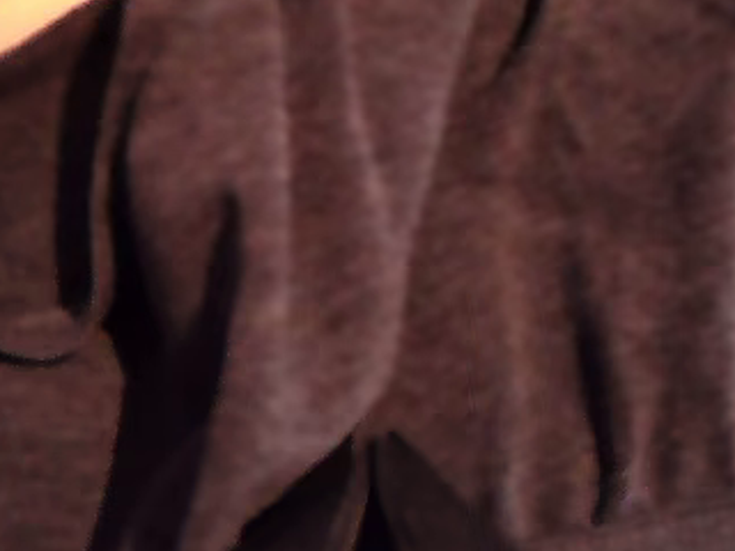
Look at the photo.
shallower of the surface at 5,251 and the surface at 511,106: surface at 5,251
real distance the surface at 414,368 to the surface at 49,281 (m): 0.05
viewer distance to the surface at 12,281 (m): 0.13
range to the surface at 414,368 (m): 0.14
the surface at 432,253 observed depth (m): 0.15
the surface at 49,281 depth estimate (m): 0.13
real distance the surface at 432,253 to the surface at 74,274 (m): 0.05
